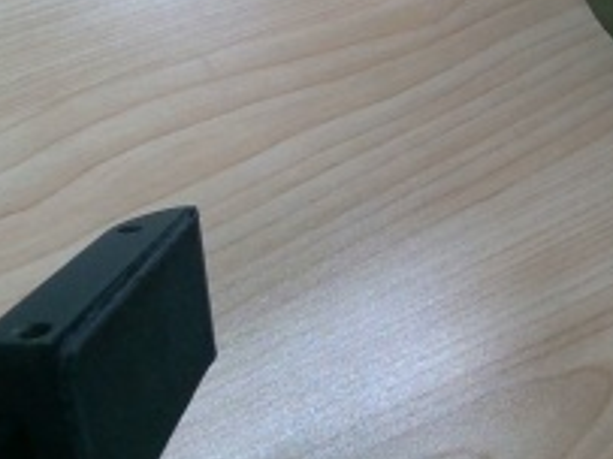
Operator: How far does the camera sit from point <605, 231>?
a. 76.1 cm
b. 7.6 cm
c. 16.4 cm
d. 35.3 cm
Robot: c.
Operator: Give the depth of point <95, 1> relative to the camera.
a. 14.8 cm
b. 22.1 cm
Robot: b.
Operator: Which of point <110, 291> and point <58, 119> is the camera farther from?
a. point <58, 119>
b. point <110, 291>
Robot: a.
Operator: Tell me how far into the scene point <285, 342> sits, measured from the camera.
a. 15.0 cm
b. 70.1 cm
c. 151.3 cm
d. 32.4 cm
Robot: a.
